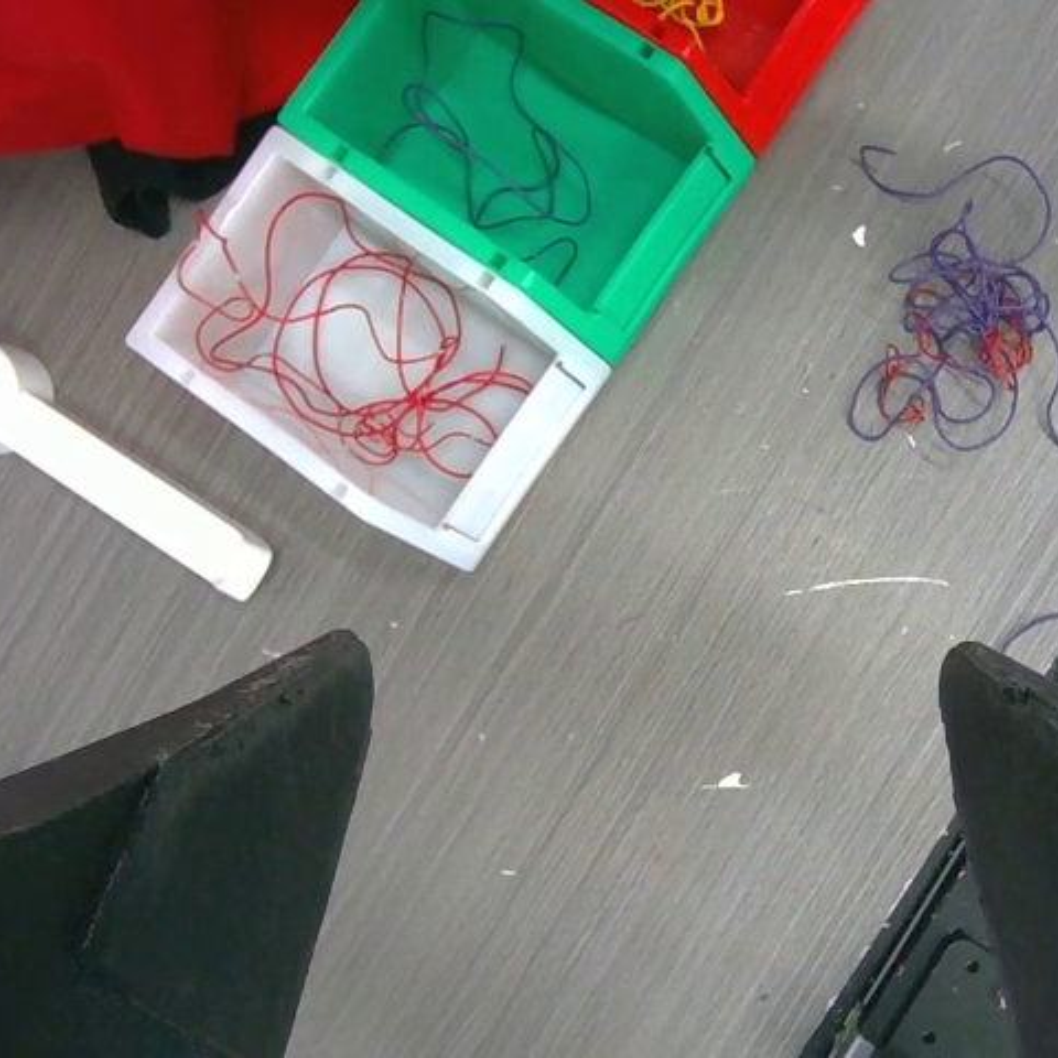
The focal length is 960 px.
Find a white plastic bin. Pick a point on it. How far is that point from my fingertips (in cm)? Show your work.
Where the fingertips would meet: at (651, 649), depth: about 14.9 cm
White plastic bin: at (250, 358), depth: about 49.1 cm
Ahead = object depth - fingertip depth = 49.1 - 14.9 = 34.2 cm
Right of the fingertips: about -21.3 cm
Down from the fingertips: about -10.9 cm
Straight-line distance = sqrt(ahead^2 + right^2 + down^2) = sqrt(34.2^2 + (-21.3)^2 + (-10.9)^2) = 41.7 cm
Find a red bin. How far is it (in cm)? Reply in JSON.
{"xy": [754, 56], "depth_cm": 48.5}
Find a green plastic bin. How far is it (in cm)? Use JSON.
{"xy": [587, 120], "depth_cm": 48.9}
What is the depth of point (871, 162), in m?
0.48
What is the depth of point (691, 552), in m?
0.48
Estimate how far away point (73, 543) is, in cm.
50.8
